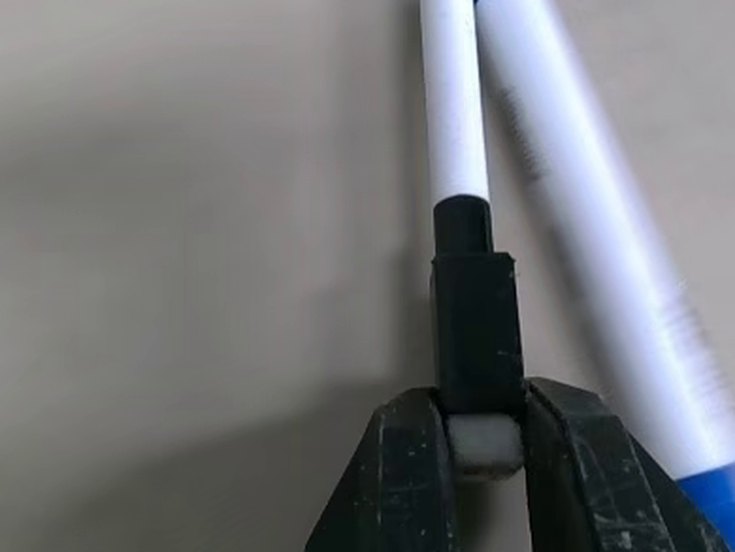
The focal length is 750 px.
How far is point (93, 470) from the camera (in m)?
0.103
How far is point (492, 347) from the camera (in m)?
0.097
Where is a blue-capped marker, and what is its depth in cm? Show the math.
Location: (613, 249)
Edges: (596, 363), (694, 319)
Apparent span = sqrt((694 - 596)**2 + (363 - 319)**2) = 107 px
Physical span ~ 1.6 cm
Distance = focal length * physical span / apparent span = 750 * 1.6 / 107 = 11.2 cm
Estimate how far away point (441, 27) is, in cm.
11.7
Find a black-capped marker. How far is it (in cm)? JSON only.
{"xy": [451, 61], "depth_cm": 11.5}
